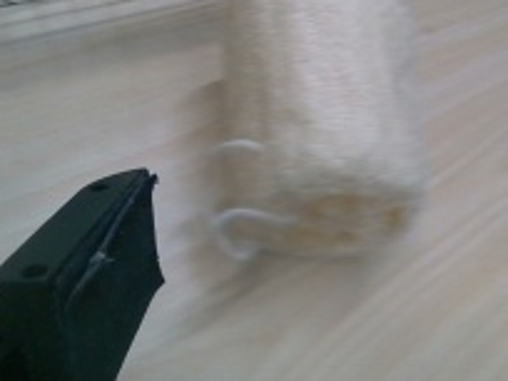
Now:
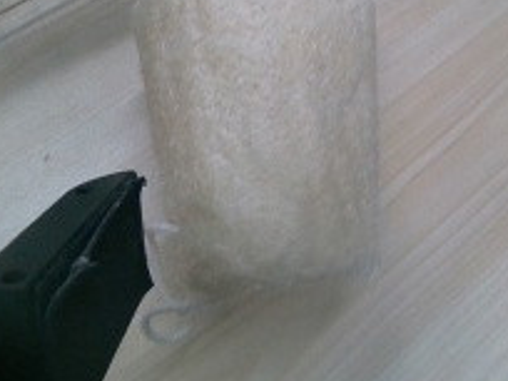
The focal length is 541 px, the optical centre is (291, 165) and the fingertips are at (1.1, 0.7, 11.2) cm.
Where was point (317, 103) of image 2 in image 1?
[387, 58]
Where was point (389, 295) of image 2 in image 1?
[407, 290]
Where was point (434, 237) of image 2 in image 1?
[442, 247]
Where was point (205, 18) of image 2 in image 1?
out of view
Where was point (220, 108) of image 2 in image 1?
[315, 46]
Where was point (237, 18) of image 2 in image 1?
out of view
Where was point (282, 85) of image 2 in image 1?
[363, 38]
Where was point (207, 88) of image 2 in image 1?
[307, 30]
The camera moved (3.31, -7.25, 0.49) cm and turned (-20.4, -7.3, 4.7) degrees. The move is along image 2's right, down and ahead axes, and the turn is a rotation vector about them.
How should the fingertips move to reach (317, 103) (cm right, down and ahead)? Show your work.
Match in image 1: (387, 58)
Lens distortion: small
With the camera's turn undone = (387, 58) rotated by (20.4, 7.3, -4.7) degrees = (462, -189)
Disparity in y = -189 - 103 = -292 px
Pixels from centre = -189 - 165 = -354 px
Depth = (focal length × move down - pixels from centre × move ahead) / disparity = (541 × (-7.25) - (-354) × 0.49) / (-292) = (-3922.25 - (-173.46)) / (-292) = -3748.79 / (-292) = 12.8 cm
Right of the camera = (x - centre x) × depth / focal length = (317 - 291) × 12.8 / 541 = 0.6 cm
Down from the camera = (y - centre y) × depth / focal length = (103 - 165) × 12.8 / 541 = -1.5 cm
From the fingertips = (right, down, depth) - fingertips = (0.6, -1.5, 12.8) - (1.1, 0.7, 11.2) = (-0.5, -2.2, 1.6) cm
Between the fingers? no
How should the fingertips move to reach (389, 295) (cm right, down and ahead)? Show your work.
Match in image 1: (407, 290)
Lens distortion: small
With the camera's turn undone = (407, 290) rotated by (20.4, 7.3, -4.7) degrees = (482, 83)
Disparity in y = 83 - 295 = -212 px
Pixels from centre = 83 - 165 = -82 px
Depth = (focal length × move down - pixels from centre × move ahead) / disparity = (541 × (-7.25) - (-82) × 0.49) / (-212) = (-3922.25 - (-40.18)) / (-212) = -3882.07 / (-212) = 18.3 cm
Right of the camera = (x - centre x) × depth / focal length = (389 - 291) × 18.3 / 541 = 3.3 cm
Down from the camera = (y - centre y) × depth / focal length = (295 - 165) × 18.3 / 541 = 4.4 cm
From the fingertips = (right, down, depth) - fingertips = (3.3, 4.4, 18.3) - (1.1, 0.7, 11.2) = (2.2, 3.7, 7.1) cm
Between the fingers? no
